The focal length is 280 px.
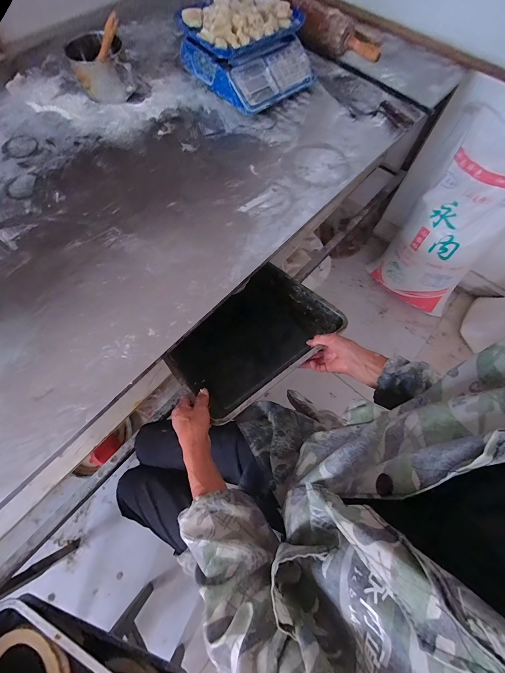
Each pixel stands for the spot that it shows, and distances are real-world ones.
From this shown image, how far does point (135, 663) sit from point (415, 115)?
1.394m

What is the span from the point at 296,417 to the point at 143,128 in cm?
82.0

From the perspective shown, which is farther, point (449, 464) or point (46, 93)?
point (46, 93)

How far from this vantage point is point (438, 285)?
1.264 metres

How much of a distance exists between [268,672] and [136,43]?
1488 millimetres

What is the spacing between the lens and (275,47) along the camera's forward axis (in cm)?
71.0

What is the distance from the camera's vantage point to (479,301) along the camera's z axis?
1.286 meters

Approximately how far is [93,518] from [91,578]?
0.609ft

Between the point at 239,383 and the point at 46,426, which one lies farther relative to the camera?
the point at 239,383

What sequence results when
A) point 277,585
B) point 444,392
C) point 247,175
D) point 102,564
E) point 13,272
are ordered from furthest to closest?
point 102,564
point 247,175
point 13,272
point 444,392
point 277,585

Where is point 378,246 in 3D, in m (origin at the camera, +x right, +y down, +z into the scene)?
(0.690, -0.490, 1.527)

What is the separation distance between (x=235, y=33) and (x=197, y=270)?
597 millimetres

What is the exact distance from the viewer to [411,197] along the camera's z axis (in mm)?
1248

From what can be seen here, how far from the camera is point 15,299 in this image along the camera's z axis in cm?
54.1

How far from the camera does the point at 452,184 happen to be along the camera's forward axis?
39.39 inches

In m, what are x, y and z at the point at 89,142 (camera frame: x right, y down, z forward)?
(-0.415, -0.492, 0.710)

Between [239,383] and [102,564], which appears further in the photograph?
[102,564]

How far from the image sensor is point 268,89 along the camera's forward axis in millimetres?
723

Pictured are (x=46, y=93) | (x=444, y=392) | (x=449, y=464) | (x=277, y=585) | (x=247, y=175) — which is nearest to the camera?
(x=449, y=464)

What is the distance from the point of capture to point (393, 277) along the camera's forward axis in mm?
1311

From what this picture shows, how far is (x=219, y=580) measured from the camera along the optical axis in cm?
33.5

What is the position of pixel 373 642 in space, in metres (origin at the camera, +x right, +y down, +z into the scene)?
(0.085, 0.216, 0.198)

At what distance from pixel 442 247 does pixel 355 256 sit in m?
0.425
